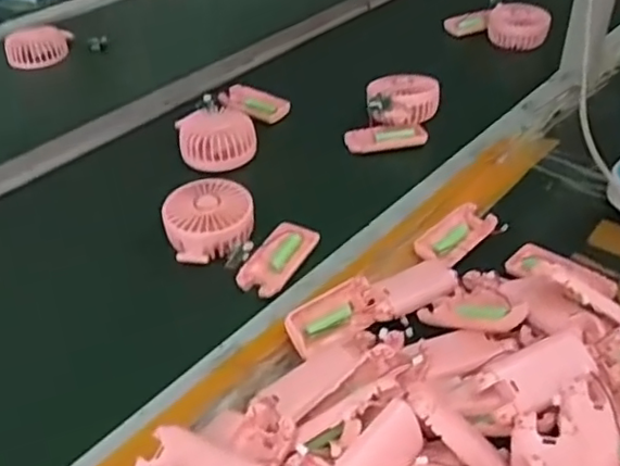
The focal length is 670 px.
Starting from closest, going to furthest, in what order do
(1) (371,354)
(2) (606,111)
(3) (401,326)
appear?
(1) (371,354) → (3) (401,326) → (2) (606,111)

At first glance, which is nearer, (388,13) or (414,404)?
(414,404)

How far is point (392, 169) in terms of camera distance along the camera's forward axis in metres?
1.03

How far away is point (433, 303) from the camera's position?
1.987ft

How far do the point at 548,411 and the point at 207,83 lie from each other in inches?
23.38

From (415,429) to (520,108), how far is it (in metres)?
0.52

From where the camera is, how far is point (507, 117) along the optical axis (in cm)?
82.4

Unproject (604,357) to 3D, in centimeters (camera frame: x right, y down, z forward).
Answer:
(22.4, 9.5, 50.7)

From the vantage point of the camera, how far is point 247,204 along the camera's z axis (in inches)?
25.96

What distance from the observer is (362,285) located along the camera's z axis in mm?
604

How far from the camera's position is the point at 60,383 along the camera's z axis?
85.0cm

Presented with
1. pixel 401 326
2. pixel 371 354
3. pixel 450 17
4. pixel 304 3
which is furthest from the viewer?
pixel 304 3

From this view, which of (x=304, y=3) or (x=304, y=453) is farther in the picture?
(x=304, y=3)

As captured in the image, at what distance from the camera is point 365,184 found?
104.7 cm

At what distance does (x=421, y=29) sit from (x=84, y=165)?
555mm

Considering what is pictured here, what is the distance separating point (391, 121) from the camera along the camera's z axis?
2.614 feet

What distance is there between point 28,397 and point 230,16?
32.31 inches

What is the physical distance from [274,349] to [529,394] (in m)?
0.21

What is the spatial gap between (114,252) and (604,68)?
69.5 cm

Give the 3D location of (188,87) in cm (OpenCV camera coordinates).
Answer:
(-15.8, -18.9, 86.6)

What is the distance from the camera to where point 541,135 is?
2.577ft

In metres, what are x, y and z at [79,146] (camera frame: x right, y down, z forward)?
(-0.275, -0.104, 0.799)

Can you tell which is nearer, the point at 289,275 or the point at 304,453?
the point at 304,453
